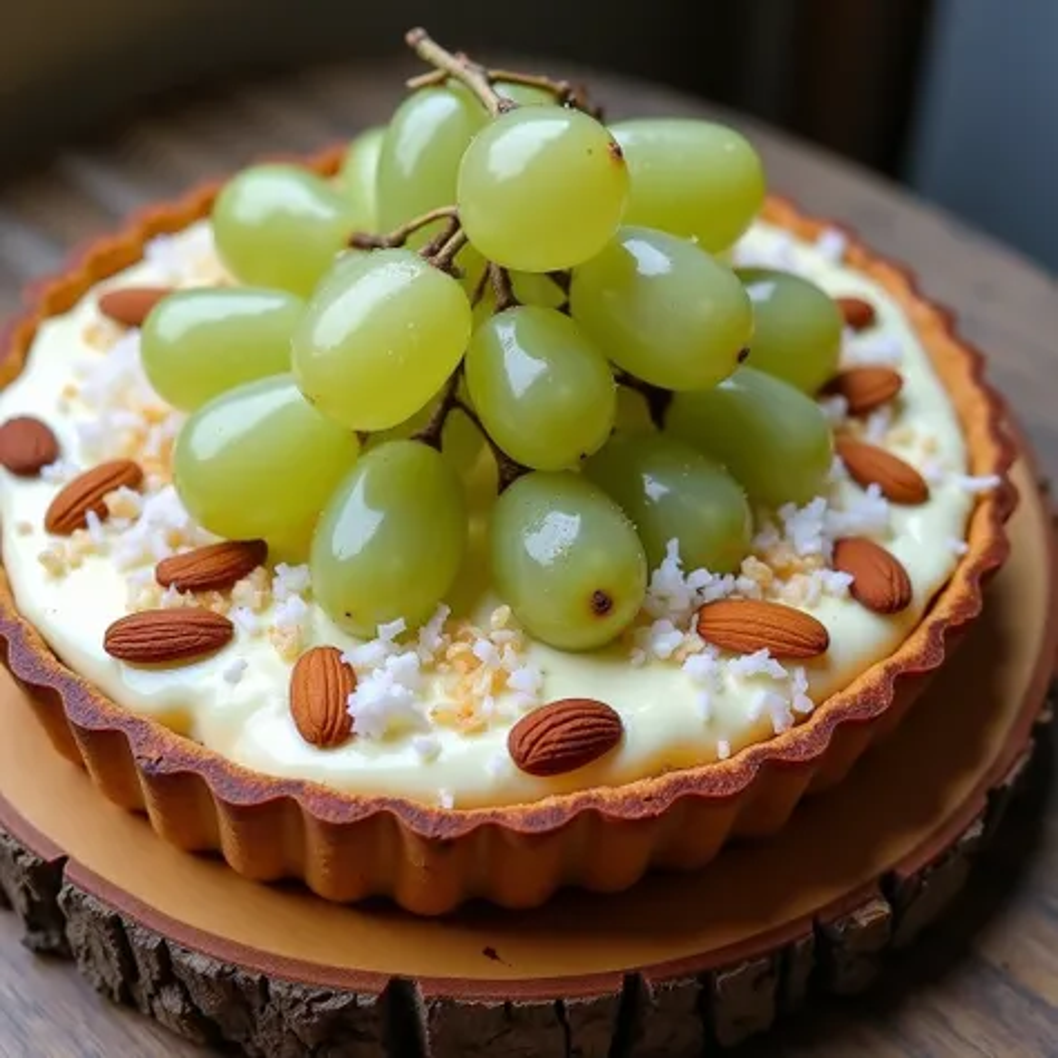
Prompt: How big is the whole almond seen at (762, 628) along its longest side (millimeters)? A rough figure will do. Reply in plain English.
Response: Approximately 21 millimeters.

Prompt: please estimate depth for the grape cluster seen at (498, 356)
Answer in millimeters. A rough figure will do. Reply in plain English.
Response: It's roughly 412 millimeters from the lens.

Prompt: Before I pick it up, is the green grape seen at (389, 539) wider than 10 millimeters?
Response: yes

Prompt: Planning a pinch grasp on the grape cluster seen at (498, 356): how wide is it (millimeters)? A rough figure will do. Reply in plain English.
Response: About 112 millimeters, judging by the image.

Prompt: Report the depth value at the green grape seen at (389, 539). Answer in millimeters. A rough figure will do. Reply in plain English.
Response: Close to 415 millimeters.

